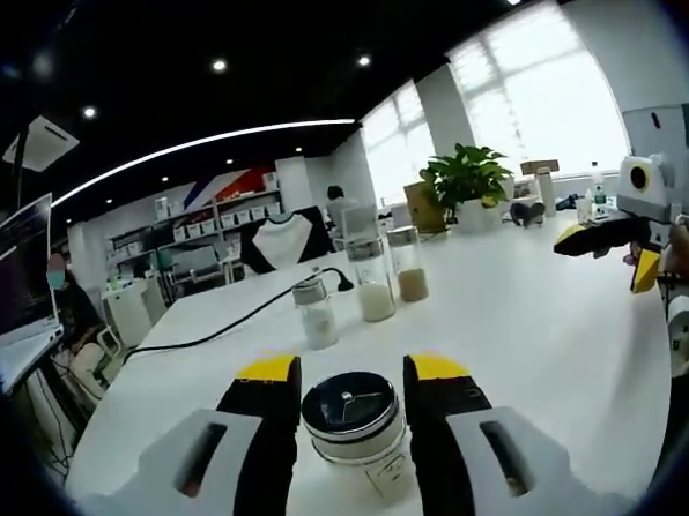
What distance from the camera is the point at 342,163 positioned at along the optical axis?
5109mm

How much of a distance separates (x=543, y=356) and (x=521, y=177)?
2449 mm

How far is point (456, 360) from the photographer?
21.9 centimetres

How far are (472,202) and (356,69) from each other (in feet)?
9.897

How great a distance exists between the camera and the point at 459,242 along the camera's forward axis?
0.760 m

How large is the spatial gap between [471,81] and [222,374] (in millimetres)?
3087

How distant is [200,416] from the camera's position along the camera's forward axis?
0.052 m

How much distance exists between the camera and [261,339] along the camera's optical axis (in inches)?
14.79

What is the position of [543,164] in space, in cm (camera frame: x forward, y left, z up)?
(121.0, -142.4, 66.2)

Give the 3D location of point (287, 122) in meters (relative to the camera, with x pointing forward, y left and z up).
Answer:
(3.410, 0.942, 2.160)

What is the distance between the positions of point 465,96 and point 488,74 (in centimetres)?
43.2

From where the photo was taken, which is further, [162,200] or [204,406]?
[162,200]

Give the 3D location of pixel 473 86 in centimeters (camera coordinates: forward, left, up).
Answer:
(190.4, -140.6, 189.7)

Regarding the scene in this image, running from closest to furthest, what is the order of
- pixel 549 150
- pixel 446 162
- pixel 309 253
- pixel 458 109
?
pixel 446 162 → pixel 309 253 → pixel 549 150 → pixel 458 109

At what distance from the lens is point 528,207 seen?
0.713m

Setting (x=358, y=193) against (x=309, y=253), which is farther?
(x=358, y=193)

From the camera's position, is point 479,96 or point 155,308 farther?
point 155,308

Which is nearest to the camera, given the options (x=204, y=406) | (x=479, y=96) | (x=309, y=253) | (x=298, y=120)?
(x=204, y=406)

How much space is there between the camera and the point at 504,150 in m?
1.913

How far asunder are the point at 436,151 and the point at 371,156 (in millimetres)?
1606

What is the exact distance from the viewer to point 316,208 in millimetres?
1235

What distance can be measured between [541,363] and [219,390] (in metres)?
0.359

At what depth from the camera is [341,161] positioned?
511.4cm
